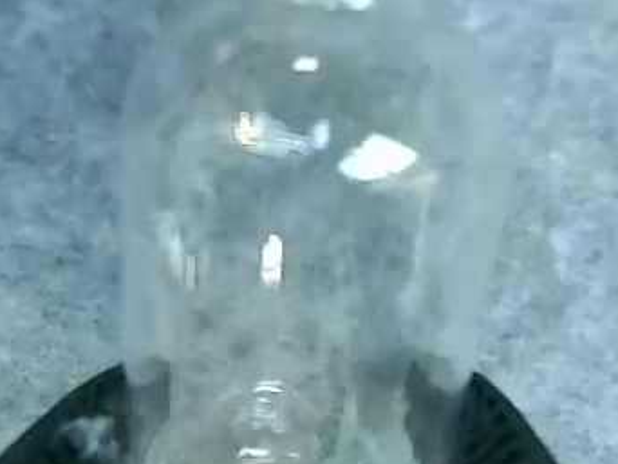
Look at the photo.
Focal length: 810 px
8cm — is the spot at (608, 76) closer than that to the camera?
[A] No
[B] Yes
A

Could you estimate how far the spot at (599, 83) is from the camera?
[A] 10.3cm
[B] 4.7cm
A

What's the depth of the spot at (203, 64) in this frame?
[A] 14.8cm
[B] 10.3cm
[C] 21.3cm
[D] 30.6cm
B

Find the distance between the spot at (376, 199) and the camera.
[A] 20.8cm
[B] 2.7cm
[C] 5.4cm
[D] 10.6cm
D

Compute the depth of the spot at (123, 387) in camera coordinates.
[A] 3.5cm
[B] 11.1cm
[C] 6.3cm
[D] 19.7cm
B

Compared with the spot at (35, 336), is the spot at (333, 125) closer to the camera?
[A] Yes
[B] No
A

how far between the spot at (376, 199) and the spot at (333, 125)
1.2cm.

